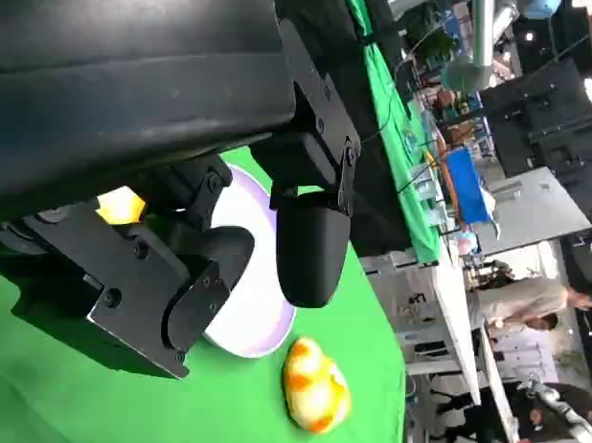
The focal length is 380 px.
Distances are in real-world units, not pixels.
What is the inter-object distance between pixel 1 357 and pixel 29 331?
18 millimetres

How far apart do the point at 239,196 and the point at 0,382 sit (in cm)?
26.7

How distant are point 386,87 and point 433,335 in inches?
40.16

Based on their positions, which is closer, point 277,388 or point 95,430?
point 95,430

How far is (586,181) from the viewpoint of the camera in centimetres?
219.7

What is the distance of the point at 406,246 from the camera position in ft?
4.015

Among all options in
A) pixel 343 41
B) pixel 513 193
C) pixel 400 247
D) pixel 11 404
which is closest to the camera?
pixel 11 404

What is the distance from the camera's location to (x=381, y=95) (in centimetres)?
104.4

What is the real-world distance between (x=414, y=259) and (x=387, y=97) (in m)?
0.535

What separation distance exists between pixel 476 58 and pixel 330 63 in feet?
2.976

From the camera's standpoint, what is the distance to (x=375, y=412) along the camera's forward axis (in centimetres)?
61.4

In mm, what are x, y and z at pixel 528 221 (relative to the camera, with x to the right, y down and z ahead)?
(949, 0, 1514)

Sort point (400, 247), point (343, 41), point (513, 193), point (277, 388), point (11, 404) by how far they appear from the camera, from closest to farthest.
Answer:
point (11, 404) < point (277, 388) < point (343, 41) < point (400, 247) < point (513, 193)

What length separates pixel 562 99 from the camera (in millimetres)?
2326

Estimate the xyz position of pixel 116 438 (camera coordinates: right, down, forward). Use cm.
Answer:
(-11.4, 13.9, 23.8)

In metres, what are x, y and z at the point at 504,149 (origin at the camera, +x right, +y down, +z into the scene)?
(1.391, -0.482, 2.482)

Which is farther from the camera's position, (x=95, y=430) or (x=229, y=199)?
(x=229, y=199)

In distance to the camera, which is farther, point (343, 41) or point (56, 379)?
point (343, 41)

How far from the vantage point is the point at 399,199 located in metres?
1.119

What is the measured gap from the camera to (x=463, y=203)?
120.8cm

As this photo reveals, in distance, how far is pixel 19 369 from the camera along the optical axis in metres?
0.205

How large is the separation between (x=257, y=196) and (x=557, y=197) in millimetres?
1599

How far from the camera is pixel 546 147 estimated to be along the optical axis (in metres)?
2.333
